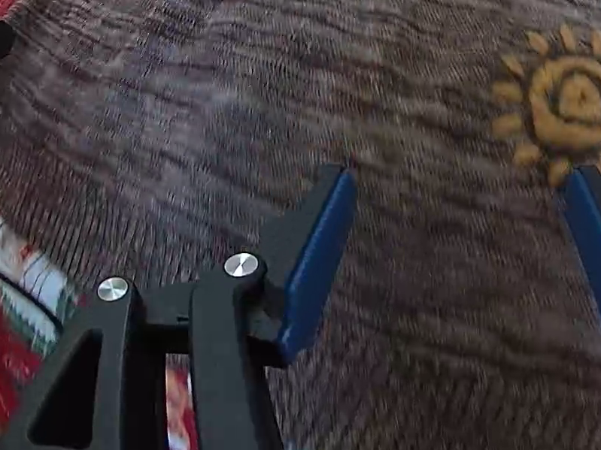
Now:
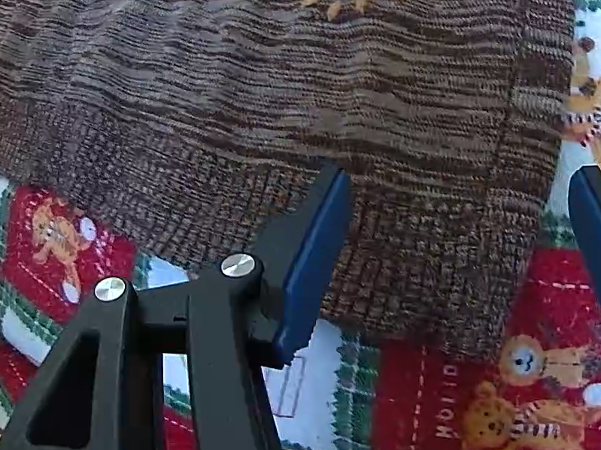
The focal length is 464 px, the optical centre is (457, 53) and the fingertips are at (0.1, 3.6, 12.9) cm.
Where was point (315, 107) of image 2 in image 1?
[538, 309]
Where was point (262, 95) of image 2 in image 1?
[460, 280]
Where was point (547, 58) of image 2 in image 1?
out of view
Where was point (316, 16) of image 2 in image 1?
[535, 181]
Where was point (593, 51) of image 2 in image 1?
out of view
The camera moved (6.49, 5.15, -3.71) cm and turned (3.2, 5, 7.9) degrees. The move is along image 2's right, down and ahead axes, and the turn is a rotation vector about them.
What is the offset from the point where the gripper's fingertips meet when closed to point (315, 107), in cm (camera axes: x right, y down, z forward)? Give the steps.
Match in image 1: (538, 309)
Lens distortion: too large to triangulate
Depth by eye ≈ 13.9 cm
Right of the camera ≈ -4.4 cm
Down from the camera ≈ 1.7 cm
From the fingertips = (right, down, depth) - fingertips = (-4.4, 1.7, 13.9) - (0.1, 3.6, 12.9) = (-4.5, -1.9, 1.0) cm
Between the fingers? maybe
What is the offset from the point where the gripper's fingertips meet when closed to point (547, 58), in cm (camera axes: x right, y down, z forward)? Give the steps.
Match in image 1: out of view, so can't triangulate
Depth by eye ≈ 14.3 cm
Right of the camera = (x - centre x) × depth / focal length = (547 - 457) × 14.3 / 464 = 2.8 cm
Down from the camera = (y - centre y) × depth / focal length = (58 - 53) × 14.3 / 464 = 0.2 cm
From the fingertips = (right, down, depth) - fingertips = (2.8, 0.2, 14.3) - (0.1, 3.6, 12.9) = (2.7, -3.4, 1.4) cm
Between the fingers? no
